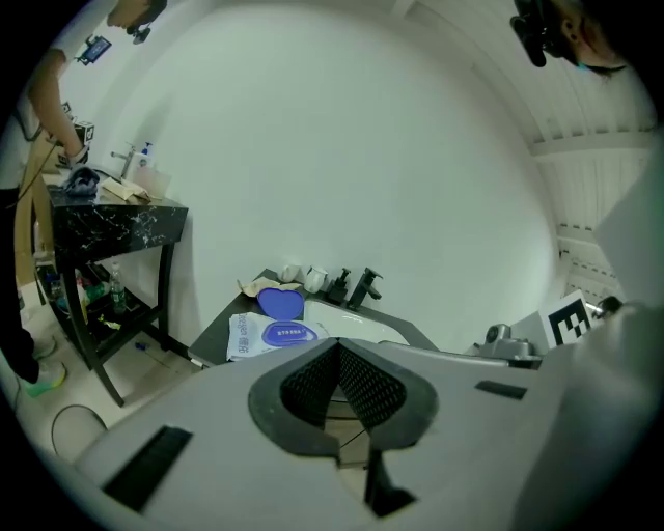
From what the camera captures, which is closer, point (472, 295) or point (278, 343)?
point (278, 343)

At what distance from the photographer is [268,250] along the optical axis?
0.591 metres

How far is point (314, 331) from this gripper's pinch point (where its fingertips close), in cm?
23.2

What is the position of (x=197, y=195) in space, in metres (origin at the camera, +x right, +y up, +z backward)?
(-0.554, 0.278, -0.490)

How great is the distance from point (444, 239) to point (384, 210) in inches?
14.30

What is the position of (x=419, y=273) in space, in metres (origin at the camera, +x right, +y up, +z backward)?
(0.419, -0.048, -0.706)

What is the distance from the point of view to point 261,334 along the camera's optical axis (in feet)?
0.825

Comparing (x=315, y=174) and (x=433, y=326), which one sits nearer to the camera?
(x=315, y=174)

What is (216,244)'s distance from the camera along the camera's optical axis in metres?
0.552

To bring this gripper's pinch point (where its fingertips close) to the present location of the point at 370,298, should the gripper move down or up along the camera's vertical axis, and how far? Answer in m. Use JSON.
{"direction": "down", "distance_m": 0.107}

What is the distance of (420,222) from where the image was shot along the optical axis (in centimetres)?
64.7

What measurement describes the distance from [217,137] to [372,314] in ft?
3.344

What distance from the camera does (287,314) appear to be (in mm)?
331

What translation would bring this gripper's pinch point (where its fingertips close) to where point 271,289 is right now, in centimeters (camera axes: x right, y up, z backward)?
(-15.2, -0.8, -23.4)

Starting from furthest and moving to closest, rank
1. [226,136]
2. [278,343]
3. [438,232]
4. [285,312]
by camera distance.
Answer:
[438,232], [226,136], [285,312], [278,343]

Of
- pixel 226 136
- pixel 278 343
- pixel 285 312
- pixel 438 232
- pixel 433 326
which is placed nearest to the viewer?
pixel 278 343

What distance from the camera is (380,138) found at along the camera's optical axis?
0.542m

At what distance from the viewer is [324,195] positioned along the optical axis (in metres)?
0.575

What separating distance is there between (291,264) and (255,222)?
22.4cm

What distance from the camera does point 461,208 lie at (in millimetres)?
658

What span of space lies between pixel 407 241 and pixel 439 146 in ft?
1.679

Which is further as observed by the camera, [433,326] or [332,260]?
[433,326]

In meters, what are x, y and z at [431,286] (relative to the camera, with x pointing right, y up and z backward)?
(0.507, -0.121, -0.734)

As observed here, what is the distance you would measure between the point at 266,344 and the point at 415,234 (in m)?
0.698

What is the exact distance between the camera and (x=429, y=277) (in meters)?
0.720

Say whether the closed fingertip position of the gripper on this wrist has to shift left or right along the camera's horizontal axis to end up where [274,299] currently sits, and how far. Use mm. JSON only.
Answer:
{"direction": "left", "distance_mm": 142}

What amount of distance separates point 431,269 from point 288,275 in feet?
2.194
